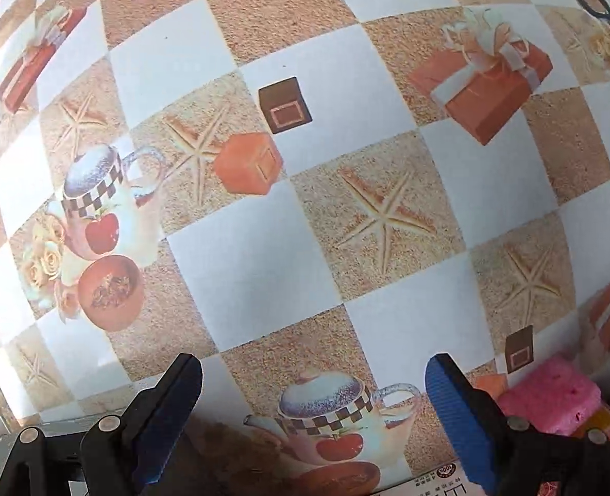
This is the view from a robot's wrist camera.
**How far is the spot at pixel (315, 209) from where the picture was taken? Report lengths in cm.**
14.1 cm

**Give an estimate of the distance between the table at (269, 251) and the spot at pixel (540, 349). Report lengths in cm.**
16.0 cm

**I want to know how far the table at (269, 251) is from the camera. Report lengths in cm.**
14.3 cm

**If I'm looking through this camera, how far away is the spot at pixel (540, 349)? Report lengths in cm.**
13.8 cm

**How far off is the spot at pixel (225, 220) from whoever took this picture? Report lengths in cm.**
14.4 cm

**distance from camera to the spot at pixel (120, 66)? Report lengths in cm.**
14.1 cm

